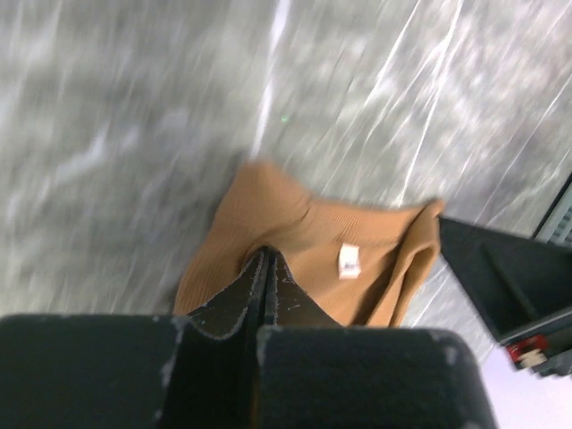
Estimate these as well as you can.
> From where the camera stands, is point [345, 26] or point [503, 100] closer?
Point [345, 26]
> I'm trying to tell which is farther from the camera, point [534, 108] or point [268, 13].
Point [534, 108]
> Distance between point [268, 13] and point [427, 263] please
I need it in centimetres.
Roughly 17.6 centimetres
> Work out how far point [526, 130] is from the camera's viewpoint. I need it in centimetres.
Roughly 27.6 centimetres
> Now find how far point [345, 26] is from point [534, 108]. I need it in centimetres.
Roughly 21.5 centimetres
